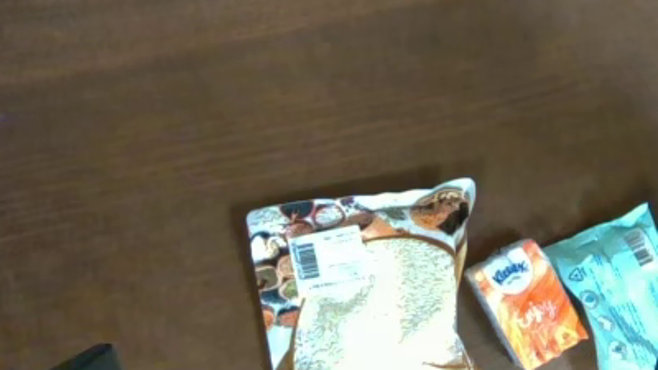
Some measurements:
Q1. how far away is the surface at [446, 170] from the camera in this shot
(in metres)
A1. Measured from the camera, the surface at [446, 170] is 0.380 metres away.

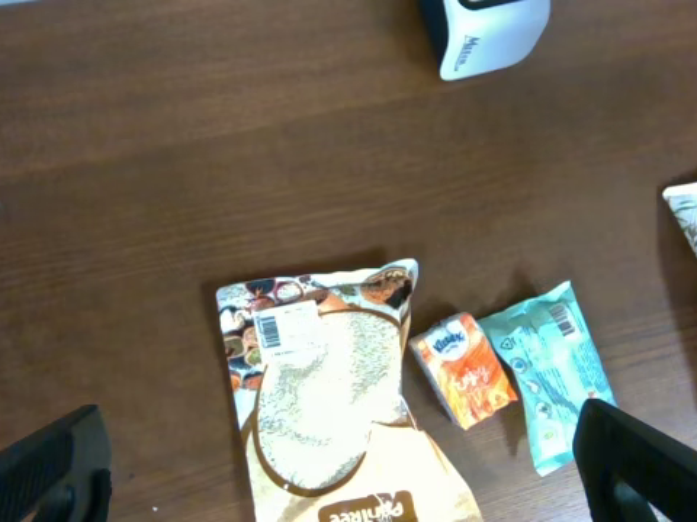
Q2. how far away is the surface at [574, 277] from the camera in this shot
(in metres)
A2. Measured from the camera, the surface at [574, 277] is 0.402 metres away.

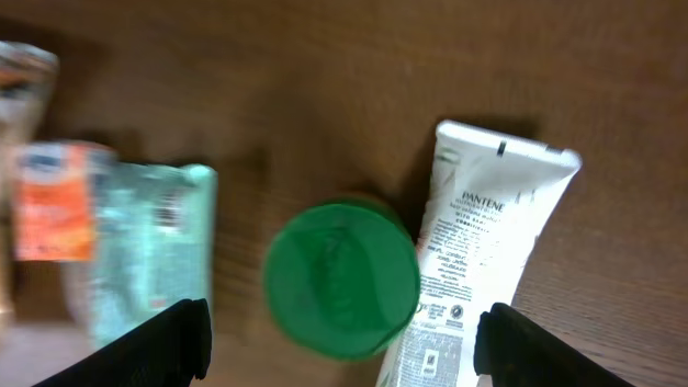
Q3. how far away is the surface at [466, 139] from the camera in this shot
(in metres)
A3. Measured from the camera, the surface at [466, 139] is 0.206 metres away.

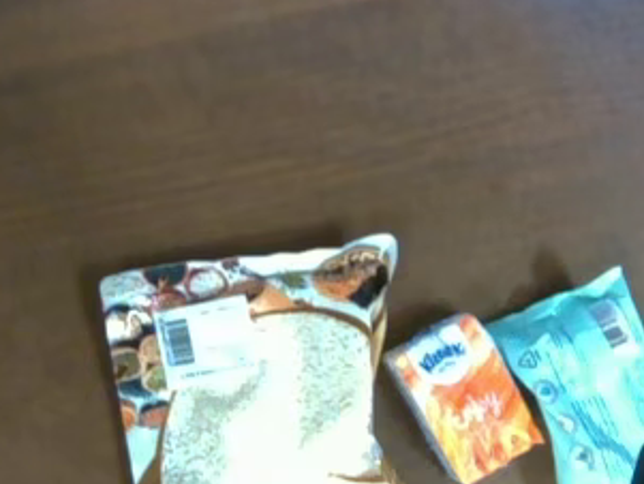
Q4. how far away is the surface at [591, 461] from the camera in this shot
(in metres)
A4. Measured from the camera, the surface at [591, 461] is 0.353 metres away.

